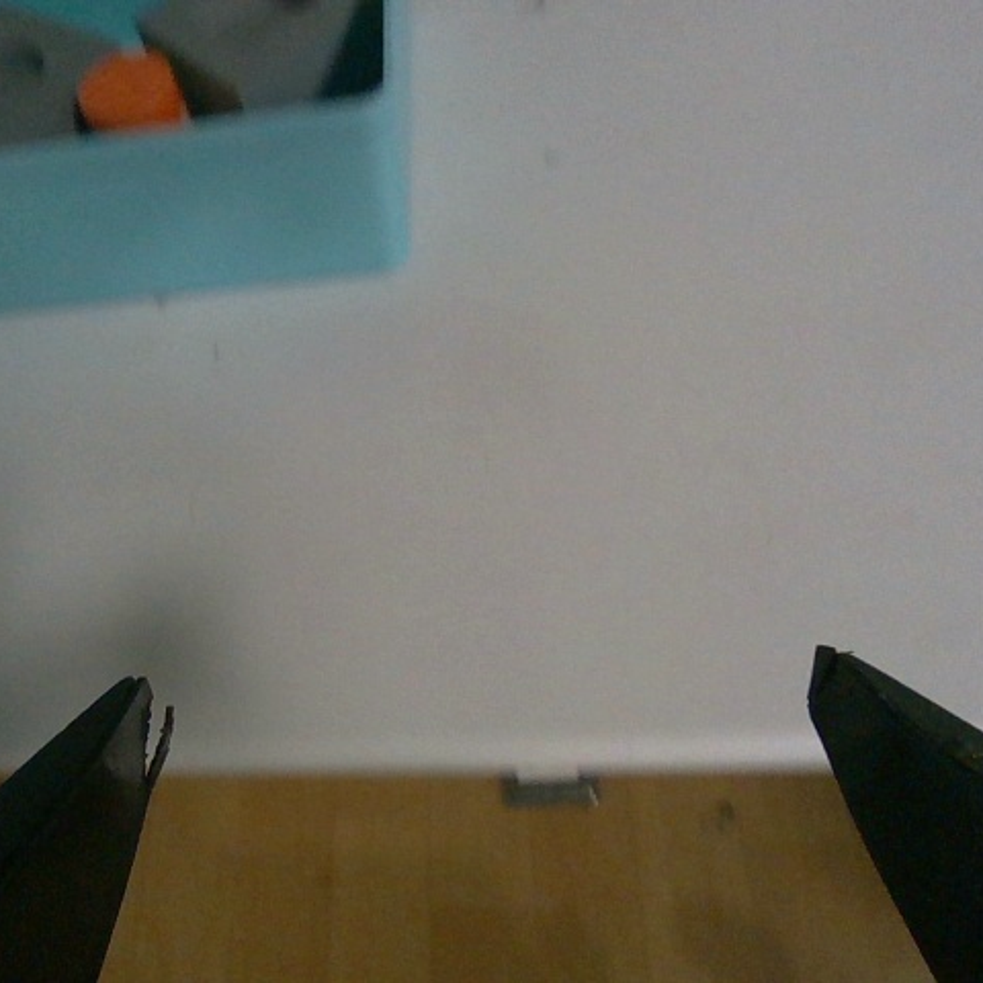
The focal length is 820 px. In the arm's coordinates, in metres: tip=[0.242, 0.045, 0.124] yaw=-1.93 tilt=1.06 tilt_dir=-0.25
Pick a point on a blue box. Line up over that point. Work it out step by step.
Blue box: at (279, 214)
Going straight down, the gripper lands at: (509, 871)
Offset right in the picture ≈ -0.083 m
Offset up in the picture ≈ 0.263 m
Picture right, in the arm's axes = (cos(yaw), sin(yaw)) = (cos(-1.93), sin(-1.93)) = (-0.352, -0.936)
Picture up, in the arm's axes = (-sin(yaw), cos(yaw)) = (0.936, -0.352)
Move = offset right * picture right + offset up * picture up = -0.083 * (-0.352, -0.936) + 0.263 * (0.936, -0.352) = (0.275, -0.015) m
New position = tip + move = (0.242, 0.045) + (0.275, -0.015) = (0.517, 0.030) m
Distance to move = sqrt(0.275^2 + (-0.015)^2) = 0.275 m
Lined up already (within 0.02 m)? 0.275 >= 0.02, so no
